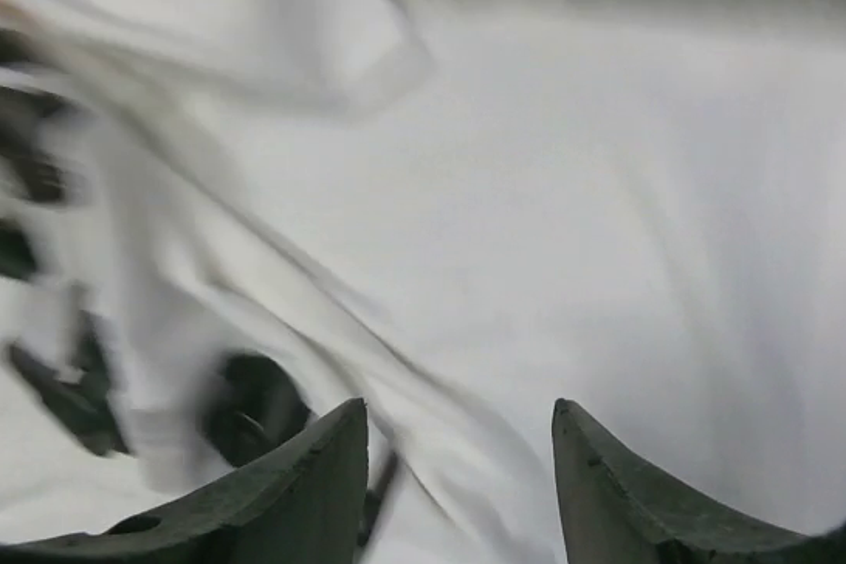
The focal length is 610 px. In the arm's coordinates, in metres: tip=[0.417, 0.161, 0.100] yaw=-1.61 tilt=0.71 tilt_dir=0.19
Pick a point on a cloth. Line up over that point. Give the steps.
Cloth: pixel (625, 209)
Where the gripper would land: (511, 345)
Gap right in the image ≈ 0.040 m
Gap up in the image ≈ 0.050 m
Image right, in the arm's axes = (cos(yaw), sin(yaw)) = (cos(-1.61), sin(-1.61)) = (-0.039, -0.999)
Image up, in the arm's axes = (-sin(yaw), cos(yaw)) = (0.999, -0.039)
Move = gap right * image right + gap up * image up = 0.040 * (-0.039, -0.999) + 0.050 * (0.999, -0.039) = (0.048, -0.042) m
Goal = tip + move = (0.417, 0.161) + (0.048, -0.042) = (0.465, 0.119) m
Length of the move = sqrt(0.048^2 + (-0.042)^2) = 0.064 m
Already lined up (within 0.02 m)? 0.064 >= 0.02, so no
